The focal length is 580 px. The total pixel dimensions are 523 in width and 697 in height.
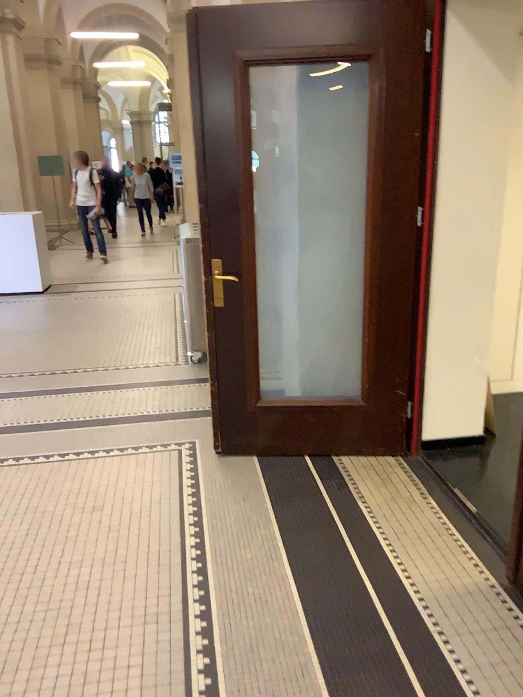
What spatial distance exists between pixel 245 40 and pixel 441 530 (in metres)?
2.29

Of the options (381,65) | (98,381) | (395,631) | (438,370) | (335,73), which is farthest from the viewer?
(98,381)

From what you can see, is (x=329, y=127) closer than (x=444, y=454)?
Yes

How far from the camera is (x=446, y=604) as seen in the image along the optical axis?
2.07 meters

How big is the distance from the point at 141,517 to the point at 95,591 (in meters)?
0.48

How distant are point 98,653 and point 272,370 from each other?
7.06 feet

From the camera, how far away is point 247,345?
2.96 metres

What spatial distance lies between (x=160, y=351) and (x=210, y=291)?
84.4 inches

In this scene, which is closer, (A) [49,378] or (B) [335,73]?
(B) [335,73]

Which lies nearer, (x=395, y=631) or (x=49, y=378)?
(x=395, y=631)

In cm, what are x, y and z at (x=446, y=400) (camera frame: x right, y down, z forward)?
(97, 28, 304)

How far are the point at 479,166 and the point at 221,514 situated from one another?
2.01 metres

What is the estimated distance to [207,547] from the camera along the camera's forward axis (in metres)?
2.40

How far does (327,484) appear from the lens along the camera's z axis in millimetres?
2873

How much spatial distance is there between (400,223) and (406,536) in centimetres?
142

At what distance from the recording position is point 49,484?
2930 mm

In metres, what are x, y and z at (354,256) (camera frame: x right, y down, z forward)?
(0.48, -0.47, 3.02)

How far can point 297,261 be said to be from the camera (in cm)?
307

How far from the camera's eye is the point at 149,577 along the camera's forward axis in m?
2.24

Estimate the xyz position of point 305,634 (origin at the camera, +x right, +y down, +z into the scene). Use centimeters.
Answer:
(14, 97, 195)

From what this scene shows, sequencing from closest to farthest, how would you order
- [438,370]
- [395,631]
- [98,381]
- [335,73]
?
[395,631]
[335,73]
[438,370]
[98,381]

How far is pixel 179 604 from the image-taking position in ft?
6.90

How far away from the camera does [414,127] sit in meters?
2.61
